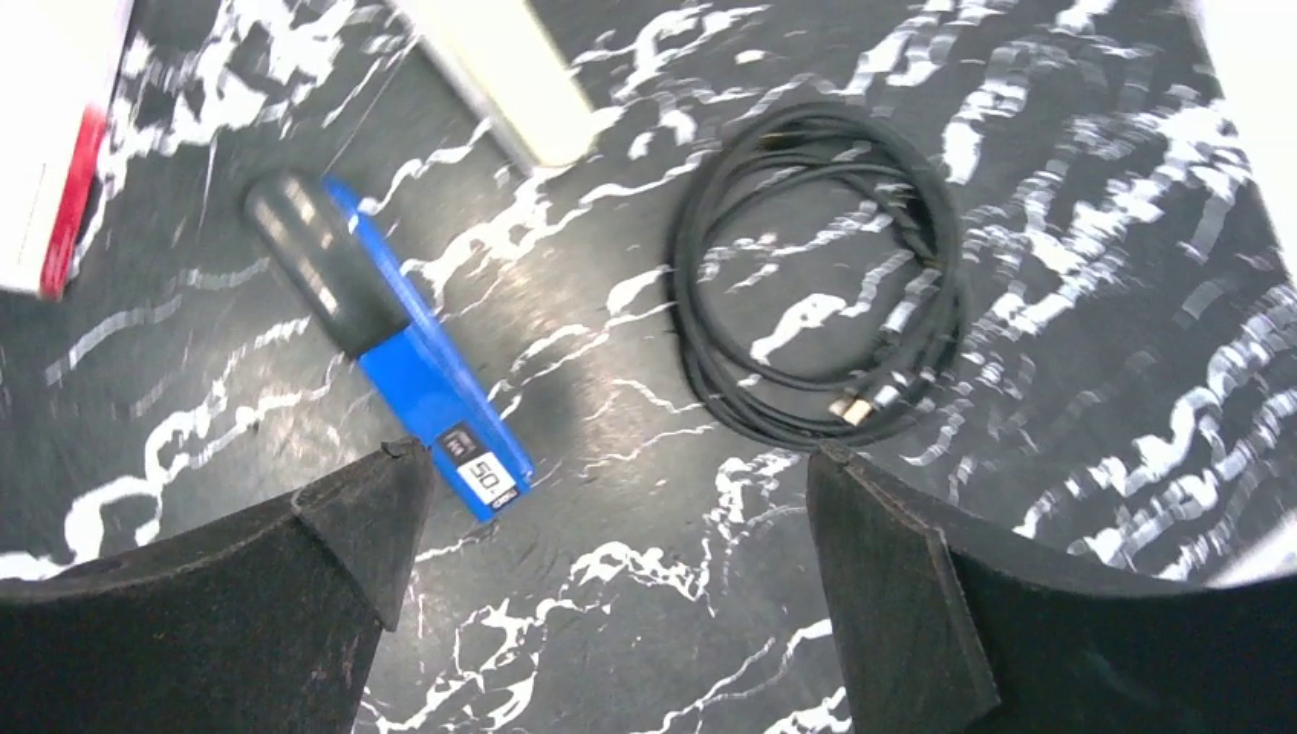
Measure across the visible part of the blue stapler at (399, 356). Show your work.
True span ≈ 14.5 cm
Endpoints: (280, 174), (499, 508)
Apparent span = √((499 − 280)² + (508 − 174)²) = 399 px
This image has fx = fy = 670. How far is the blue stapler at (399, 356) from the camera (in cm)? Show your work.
Distance = focal length × true span / apparent span = 670 × 14.5 / 399 = 24.3 cm
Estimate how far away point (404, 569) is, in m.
0.133
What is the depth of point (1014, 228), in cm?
35.0
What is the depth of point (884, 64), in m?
0.324
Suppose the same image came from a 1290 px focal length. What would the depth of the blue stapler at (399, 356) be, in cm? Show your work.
Distance = focal length × true span / apparent span = 1290 × 14.5 / 399 = 46.9 cm
